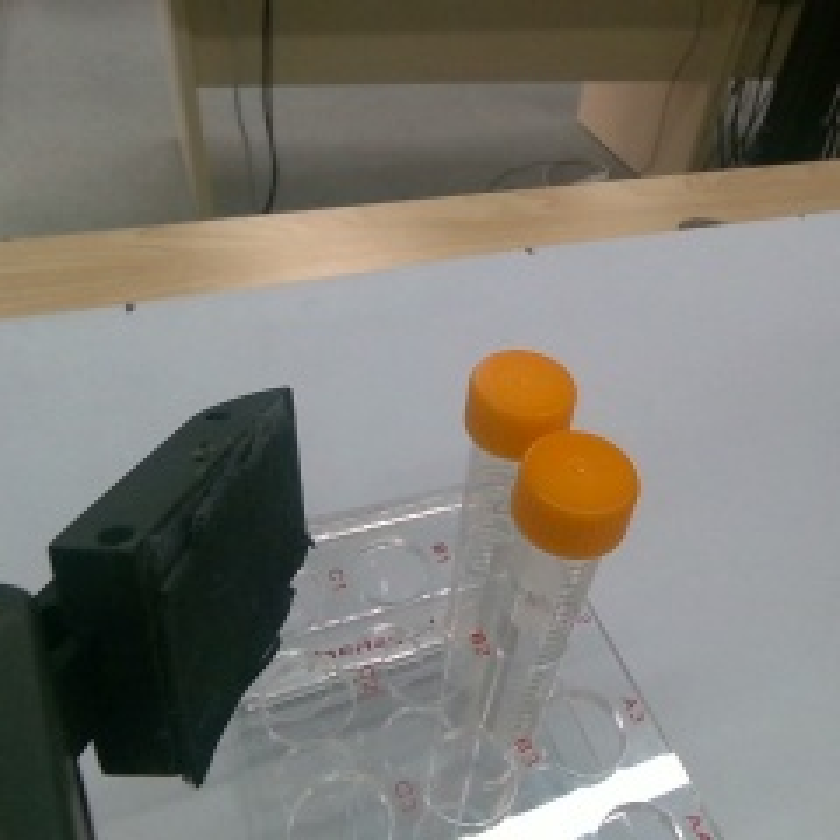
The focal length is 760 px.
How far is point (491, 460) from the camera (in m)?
0.147
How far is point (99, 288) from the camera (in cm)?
37.1
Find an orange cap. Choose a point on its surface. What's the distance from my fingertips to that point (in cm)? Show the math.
Where the fingertips would meet: pixel (585, 434), depth ≈ 11.2 cm
Orange cap: pixel (575, 488), depth ≈ 12.7 cm
Ahead = object depth - fingertip depth = 12.7 - 11.2 = 1.5 cm
Right of the fingertips ≈ 0.0 cm
Down from the fingertips ≈ 0.9 cm
Distance = √(ahead² + right² + down²) = √(1.5² + 0.0² + 0.9²) = 1.7 cm
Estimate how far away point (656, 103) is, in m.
1.925
